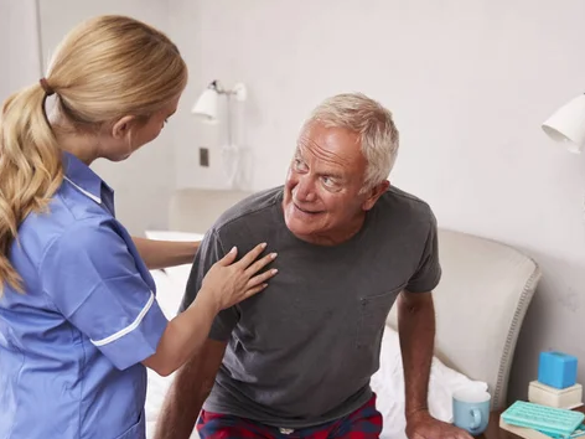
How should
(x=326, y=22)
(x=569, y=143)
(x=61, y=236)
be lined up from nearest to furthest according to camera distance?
(x=61, y=236), (x=569, y=143), (x=326, y=22)

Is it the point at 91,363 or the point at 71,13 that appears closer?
the point at 91,363

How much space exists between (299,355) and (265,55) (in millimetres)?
1903

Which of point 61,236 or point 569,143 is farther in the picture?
point 569,143

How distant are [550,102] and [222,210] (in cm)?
155

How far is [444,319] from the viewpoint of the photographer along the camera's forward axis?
213cm

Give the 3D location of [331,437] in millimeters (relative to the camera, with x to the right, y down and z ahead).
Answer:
(83, 460, 1542)

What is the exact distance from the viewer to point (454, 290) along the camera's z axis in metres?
2.11

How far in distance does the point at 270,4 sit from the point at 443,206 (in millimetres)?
1250

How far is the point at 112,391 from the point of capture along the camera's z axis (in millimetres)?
1191

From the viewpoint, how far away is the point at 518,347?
2.14 meters

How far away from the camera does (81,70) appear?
1.14 m

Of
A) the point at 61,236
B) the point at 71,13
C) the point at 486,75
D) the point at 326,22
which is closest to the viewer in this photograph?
the point at 61,236

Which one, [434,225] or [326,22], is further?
[326,22]

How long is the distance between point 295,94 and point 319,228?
1.63 metres

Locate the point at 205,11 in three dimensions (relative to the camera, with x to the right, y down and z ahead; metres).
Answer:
(-0.41, -0.98, 3.49)

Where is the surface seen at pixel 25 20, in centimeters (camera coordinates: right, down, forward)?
(-121, -90, 336)

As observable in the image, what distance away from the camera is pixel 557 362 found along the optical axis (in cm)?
169

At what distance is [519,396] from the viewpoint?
84.3 inches

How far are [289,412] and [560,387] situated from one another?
667 millimetres

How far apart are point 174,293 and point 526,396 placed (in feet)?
4.03

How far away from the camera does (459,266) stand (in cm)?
211

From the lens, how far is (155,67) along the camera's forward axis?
3.87ft
